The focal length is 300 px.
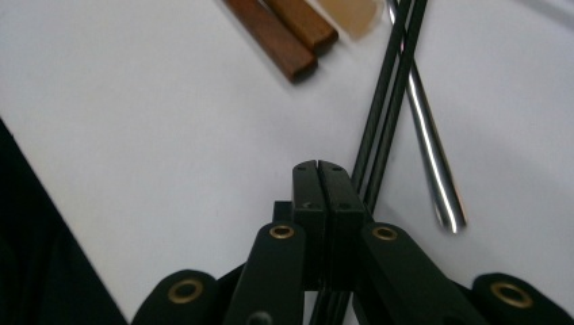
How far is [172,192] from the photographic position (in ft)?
0.418

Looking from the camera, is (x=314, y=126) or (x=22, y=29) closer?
(x=314, y=126)

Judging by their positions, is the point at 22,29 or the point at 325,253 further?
the point at 22,29

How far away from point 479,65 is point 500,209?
67 mm

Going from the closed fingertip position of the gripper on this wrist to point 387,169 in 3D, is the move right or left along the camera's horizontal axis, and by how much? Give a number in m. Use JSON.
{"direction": "right", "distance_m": 0.033}

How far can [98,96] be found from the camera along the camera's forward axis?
0.151 m

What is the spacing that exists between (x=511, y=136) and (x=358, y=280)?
0.099 meters

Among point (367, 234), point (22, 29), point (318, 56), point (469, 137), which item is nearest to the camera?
point (367, 234)

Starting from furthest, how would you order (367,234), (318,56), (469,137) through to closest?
(318,56)
(469,137)
(367,234)

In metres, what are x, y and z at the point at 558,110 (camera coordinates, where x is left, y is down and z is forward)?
(-0.114, -0.022, 0.123)

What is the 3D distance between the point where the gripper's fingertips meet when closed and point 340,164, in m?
0.019

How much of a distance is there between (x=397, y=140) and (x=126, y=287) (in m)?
0.125

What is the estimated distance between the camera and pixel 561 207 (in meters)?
0.110

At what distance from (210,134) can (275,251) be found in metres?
0.088

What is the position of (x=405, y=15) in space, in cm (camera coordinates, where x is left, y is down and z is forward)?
(-6.0, -7.4, 14.7)

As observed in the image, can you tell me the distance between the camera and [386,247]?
2.50 inches

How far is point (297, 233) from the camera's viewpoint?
0.067 meters

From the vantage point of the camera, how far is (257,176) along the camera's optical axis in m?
0.126

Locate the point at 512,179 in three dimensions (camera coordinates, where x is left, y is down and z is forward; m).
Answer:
(-0.089, 0.007, 0.115)

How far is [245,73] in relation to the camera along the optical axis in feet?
0.481

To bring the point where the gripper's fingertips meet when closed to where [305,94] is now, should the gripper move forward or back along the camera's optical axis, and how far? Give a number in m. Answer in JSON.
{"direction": "forward", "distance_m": 0.027}

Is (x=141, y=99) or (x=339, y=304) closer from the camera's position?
(x=339, y=304)

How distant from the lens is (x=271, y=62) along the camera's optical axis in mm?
147

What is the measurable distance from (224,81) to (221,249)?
0.080m

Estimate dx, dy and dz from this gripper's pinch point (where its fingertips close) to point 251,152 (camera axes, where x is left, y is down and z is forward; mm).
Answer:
(25, -11, 18)

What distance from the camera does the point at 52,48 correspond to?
16.8 centimetres

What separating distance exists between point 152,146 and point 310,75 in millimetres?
82
